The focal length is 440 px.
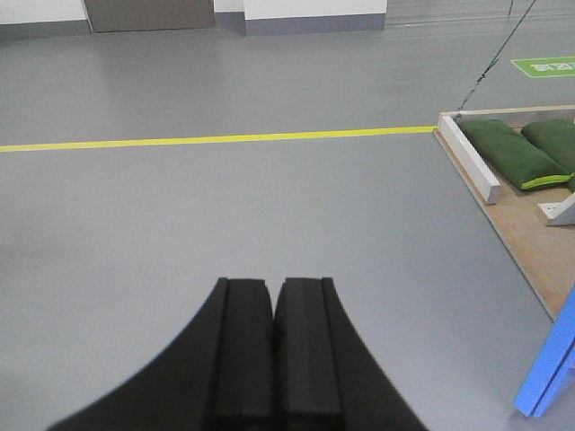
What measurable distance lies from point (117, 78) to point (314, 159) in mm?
1481

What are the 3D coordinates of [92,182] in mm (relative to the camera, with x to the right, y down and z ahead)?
(-726, -51, 1767)

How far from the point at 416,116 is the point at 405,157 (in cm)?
37.1

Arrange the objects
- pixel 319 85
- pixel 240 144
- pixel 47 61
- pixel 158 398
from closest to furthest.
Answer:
pixel 158 398 < pixel 240 144 < pixel 319 85 < pixel 47 61

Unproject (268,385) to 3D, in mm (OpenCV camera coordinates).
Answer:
(-2, 44, 103)

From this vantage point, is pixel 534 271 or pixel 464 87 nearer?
pixel 534 271

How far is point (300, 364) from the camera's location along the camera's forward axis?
10.7 centimetres

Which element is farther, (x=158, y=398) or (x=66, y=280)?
(x=66, y=280)

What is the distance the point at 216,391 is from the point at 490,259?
1.386m

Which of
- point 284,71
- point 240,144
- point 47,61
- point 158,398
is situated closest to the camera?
point 158,398

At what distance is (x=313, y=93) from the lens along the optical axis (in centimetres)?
232.0

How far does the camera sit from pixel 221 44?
3.032 m

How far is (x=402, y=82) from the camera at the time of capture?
2.372 m

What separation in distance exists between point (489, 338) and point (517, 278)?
23.8cm

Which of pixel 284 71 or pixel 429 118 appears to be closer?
pixel 429 118

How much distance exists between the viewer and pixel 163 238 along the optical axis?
4.832 ft

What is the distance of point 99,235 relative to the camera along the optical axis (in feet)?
4.936

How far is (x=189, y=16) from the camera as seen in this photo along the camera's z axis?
3.310 m

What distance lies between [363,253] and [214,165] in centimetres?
75.1

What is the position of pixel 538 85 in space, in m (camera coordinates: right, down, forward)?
(1.326, -0.557, 2.264)

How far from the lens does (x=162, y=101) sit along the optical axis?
234.6cm

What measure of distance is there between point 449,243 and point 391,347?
0.439 m

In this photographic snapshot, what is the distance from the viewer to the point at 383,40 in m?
2.895
